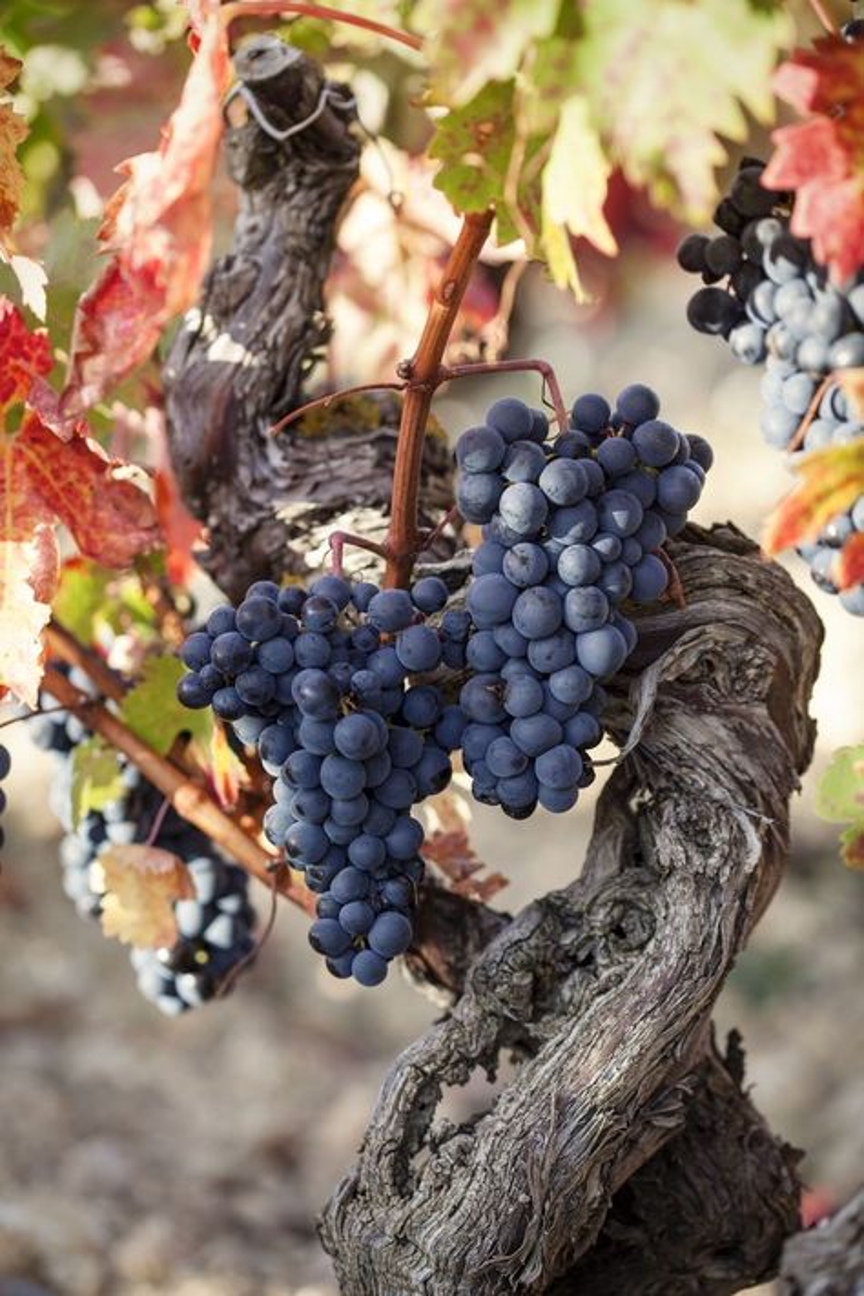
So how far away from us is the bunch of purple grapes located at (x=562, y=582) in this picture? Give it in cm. 64.1 cm
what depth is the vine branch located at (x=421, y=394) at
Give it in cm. 67.4 cm
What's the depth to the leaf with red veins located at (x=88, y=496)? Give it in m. 0.704 m
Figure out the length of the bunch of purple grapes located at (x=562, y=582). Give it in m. 0.121 m
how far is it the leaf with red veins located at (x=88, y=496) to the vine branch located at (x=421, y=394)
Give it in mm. 113 mm
